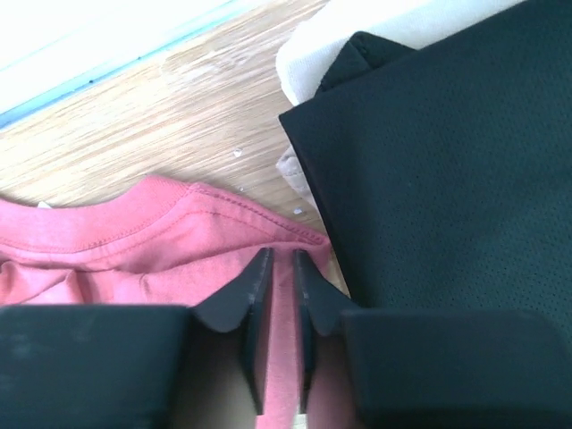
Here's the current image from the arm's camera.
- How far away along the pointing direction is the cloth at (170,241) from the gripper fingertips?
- 13 millimeters
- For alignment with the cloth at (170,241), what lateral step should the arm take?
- left: 52 millimeters
